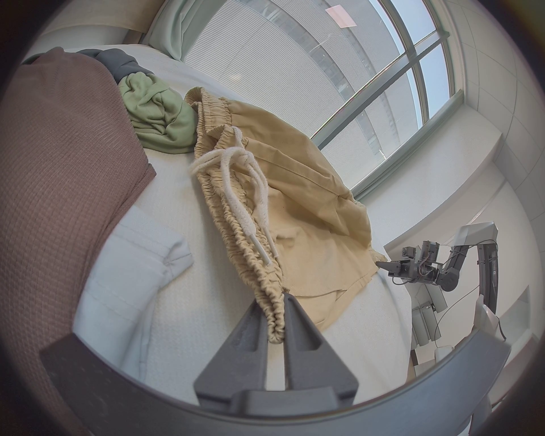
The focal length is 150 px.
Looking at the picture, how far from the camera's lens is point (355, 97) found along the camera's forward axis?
1012 millimetres

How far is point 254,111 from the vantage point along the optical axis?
0.143 metres

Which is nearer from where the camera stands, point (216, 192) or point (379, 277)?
point (216, 192)

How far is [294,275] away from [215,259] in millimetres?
69

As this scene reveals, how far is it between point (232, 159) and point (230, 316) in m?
0.111

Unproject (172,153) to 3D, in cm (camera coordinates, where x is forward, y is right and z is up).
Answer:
(11.9, -9.7, 6.3)

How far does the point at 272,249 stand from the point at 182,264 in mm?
53

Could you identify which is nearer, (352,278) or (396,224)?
(352,278)

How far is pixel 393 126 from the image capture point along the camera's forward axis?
4.089ft

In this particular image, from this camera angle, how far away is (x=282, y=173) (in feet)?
0.523

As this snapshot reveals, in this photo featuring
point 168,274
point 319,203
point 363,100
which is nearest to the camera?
point 168,274

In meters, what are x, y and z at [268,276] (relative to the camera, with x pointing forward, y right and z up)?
(0.071, -0.002, -0.029)

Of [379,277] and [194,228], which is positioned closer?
[194,228]

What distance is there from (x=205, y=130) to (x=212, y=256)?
11.9 centimetres

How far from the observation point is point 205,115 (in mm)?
124

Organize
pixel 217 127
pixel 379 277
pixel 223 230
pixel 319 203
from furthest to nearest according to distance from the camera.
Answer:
pixel 379 277 > pixel 319 203 > pixel 217 127 > pixel 223 230

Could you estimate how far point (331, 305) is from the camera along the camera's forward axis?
130 mm

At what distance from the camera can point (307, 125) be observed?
4.006 ft

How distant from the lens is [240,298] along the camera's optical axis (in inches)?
3.50

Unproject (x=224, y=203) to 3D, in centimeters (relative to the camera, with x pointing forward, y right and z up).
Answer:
(9.3, -3.1, 1.0)

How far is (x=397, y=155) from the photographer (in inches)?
56.38

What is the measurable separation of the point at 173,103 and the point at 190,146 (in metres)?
0.052

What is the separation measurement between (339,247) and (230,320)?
213 mm
